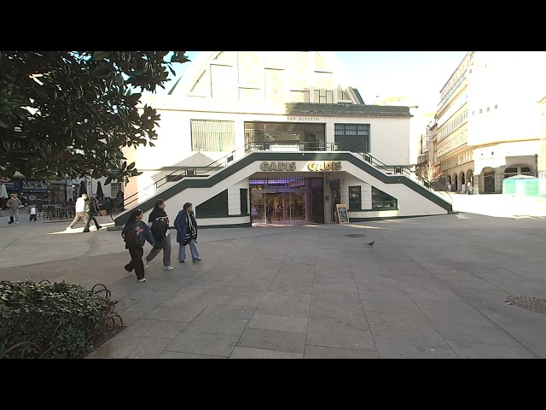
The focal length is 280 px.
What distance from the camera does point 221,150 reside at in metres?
19.6

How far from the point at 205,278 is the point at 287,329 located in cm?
307

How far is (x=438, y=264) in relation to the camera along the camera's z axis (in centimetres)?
736

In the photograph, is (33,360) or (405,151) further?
(405,151)

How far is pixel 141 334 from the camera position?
12.6 ft

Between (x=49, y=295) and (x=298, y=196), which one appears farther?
(x=298, y=196)

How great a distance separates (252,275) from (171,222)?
980cm

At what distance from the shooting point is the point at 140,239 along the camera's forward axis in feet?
20.2

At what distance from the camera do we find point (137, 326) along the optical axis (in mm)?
4059

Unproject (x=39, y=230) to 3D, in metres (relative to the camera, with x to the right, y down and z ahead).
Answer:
(-12.13, 1.31, 14.74)

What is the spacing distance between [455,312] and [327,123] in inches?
707

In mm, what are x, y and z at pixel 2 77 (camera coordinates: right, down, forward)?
(-2769, -1304, 2900)

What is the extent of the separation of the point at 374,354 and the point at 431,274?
4.06 meters

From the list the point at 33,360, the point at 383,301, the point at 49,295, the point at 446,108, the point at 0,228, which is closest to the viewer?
the point at 33,360

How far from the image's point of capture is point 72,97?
12.1 feet

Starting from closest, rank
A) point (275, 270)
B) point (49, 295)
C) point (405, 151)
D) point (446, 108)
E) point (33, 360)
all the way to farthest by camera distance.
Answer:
point (33, 360) < point (49, 295) < point (275, 270) < point (405, 151) < point (446, 108)

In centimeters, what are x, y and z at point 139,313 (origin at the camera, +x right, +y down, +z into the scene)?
(-214, 173, 455)

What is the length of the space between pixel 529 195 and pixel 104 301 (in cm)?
4101

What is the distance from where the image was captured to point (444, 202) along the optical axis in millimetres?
18531

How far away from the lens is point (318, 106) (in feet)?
67.3

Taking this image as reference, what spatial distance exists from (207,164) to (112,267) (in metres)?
12.8

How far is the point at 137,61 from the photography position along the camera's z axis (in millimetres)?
3688
